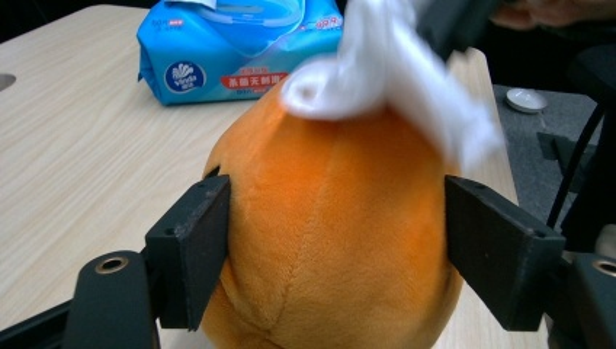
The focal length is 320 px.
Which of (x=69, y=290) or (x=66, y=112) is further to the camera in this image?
(x=66, y=112)

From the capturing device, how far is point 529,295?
0.222 feet

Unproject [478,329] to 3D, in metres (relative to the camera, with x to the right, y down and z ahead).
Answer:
(0.089, 0.081, 0.164)

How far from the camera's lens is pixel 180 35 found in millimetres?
267

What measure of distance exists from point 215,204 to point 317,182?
0.026 metres

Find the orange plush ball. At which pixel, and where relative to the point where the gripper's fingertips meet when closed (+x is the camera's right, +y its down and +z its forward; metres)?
(334, 231), offset (-0.003, 0.007, -0.036)

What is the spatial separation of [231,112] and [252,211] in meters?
0.233

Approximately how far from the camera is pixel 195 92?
0.291m

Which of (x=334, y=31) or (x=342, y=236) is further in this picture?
(x=334, y=31)

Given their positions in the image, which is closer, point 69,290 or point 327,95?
point 327,95

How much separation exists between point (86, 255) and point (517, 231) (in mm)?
225

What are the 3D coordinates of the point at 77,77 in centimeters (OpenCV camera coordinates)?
(-25.4, -10.7, 34.4)

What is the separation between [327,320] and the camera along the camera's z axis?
7.8 centimetres

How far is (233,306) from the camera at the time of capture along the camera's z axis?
0.274 feet

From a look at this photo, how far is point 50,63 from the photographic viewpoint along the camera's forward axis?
36.8cm

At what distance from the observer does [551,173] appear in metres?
1.141

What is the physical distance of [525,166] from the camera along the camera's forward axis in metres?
1.167

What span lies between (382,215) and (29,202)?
0.850 ft
